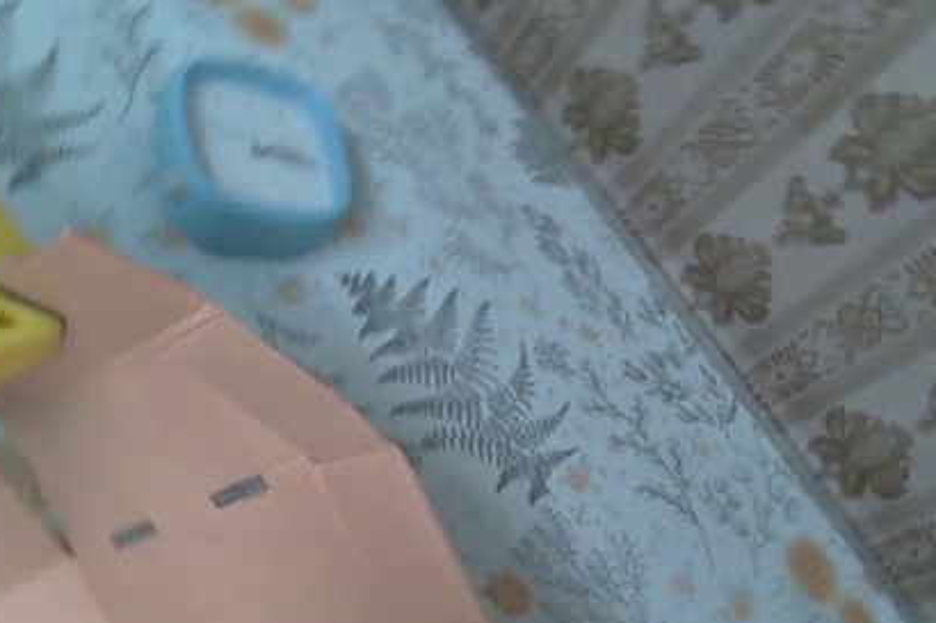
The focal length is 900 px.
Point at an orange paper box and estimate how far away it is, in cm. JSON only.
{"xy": [247, 526], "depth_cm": 23.3}
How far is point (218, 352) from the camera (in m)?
0.218
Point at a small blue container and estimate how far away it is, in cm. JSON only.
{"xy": [222, 222], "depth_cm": 40.9}
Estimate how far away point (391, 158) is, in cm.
52.5
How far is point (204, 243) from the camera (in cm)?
42.6
